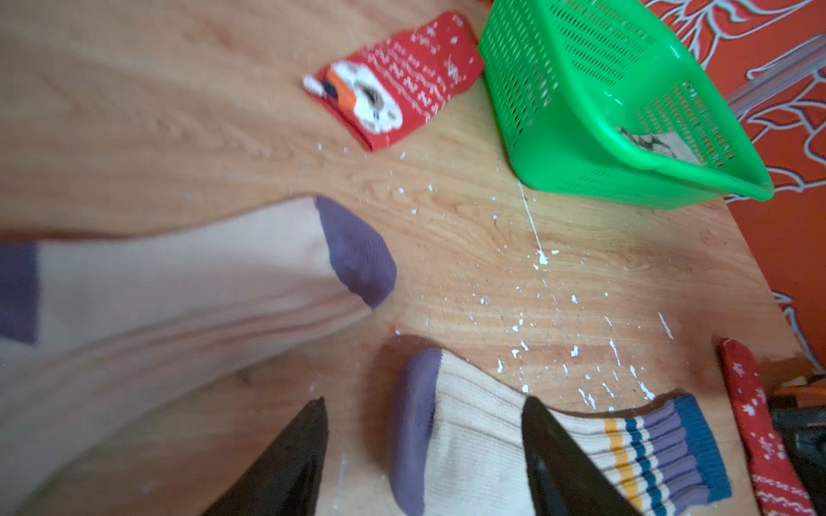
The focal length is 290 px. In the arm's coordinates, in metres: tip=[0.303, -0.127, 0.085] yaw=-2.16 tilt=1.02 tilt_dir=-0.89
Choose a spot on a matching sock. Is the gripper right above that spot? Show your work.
Matching sock: pixel (201, 277)
Spot straight below the gripper: (359, 412)
Offset right in the picture: about -0.085 m
Offset up in the picture: about 0.055 m
Picture right, in the arm's axes = (cos(yaw), sin(yaw)) = (cos(-2.16), sin(-2.16)) = (-0.556, -0.831)
Picture up, in the arm's axes = (-sin(yaw), cos(yaw)) = (0.831, -0.556)
Move = offset right * picture right + offset up * picture up = -0.085 * (-0.556, -0.831) + 0.055 * (0.831, -0.556) = (0.093, 0.040) m
Target = tip + move = (0.303, -0.127) + (0.093, 0.040) = (0.396, -0.087) m
Distance to move = sqrt(0.093^2 + 0.040^2) = 0.101 m
Lined up (within 0.02 m)? 0.101 >= 0.02, so no
